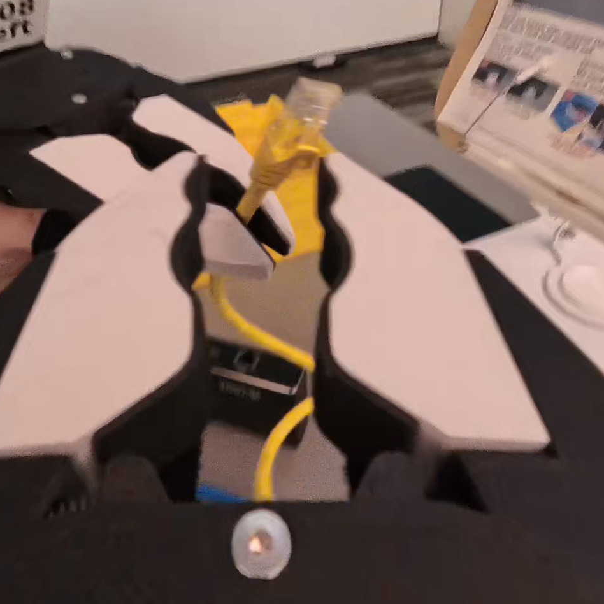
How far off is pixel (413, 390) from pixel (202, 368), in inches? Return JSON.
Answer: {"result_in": 1.2}
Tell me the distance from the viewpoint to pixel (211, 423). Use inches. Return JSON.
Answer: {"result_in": 16.6}
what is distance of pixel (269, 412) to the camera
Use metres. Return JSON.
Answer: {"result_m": 0.386}
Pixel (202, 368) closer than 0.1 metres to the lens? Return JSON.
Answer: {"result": true}
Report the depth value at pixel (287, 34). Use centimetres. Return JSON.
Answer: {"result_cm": 293.9}
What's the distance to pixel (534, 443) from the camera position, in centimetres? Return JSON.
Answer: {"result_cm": 7.1}
